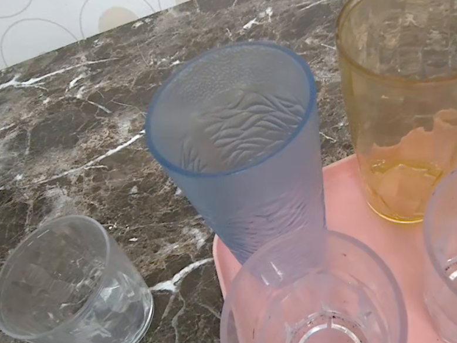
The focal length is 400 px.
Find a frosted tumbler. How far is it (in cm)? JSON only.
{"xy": [234, 111], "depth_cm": 22.3}
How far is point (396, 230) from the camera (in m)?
0.29
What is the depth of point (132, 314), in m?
0.27
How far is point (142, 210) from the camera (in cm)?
34.9
